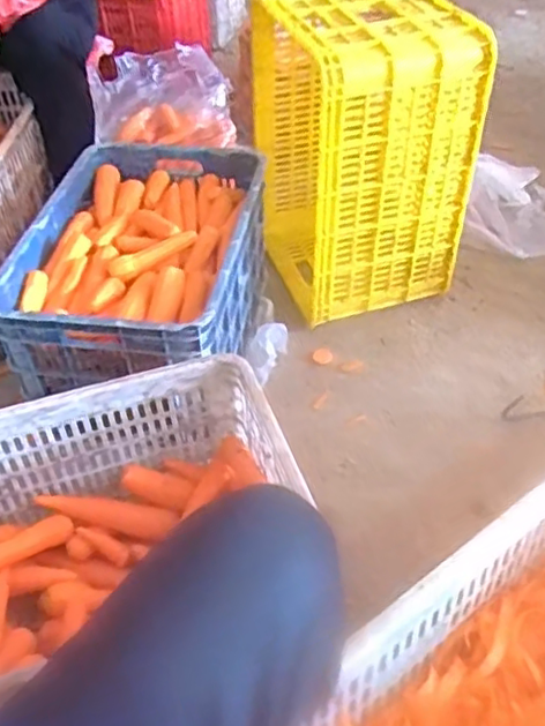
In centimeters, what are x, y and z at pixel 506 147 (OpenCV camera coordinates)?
(59.0, -54.5, 182.8)

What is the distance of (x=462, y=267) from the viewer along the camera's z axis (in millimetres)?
1543

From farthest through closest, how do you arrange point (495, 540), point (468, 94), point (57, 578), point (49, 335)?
point (468, 94)
point (49, 335)
point (57, 578)
point (495, 540)

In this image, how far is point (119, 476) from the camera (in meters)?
1.000

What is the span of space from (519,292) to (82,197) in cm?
90.2

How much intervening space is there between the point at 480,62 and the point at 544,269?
54.7 centimetres

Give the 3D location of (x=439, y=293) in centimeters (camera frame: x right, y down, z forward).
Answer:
(33.8, -14.0, 146.4)

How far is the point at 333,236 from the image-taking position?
1279mm

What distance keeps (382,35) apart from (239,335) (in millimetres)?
545

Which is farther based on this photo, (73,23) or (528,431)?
(73,23)

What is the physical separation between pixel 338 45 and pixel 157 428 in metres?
0.634

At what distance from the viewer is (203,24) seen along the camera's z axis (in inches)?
86.66

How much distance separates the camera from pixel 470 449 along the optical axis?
116.3 cm

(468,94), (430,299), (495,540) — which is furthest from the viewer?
(430,299)

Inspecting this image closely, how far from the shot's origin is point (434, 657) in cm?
75.2

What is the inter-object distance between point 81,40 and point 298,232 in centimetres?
64.1

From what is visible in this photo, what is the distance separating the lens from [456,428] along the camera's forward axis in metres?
1.212

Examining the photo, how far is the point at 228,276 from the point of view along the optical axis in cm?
112.9

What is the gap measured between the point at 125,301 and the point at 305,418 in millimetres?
359

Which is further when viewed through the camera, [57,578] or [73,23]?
[73,23]

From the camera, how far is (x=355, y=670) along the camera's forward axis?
0.634 m

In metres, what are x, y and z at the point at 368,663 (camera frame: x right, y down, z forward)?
(0.086, 0.269, 0.644)

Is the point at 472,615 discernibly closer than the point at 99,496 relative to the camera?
Yes
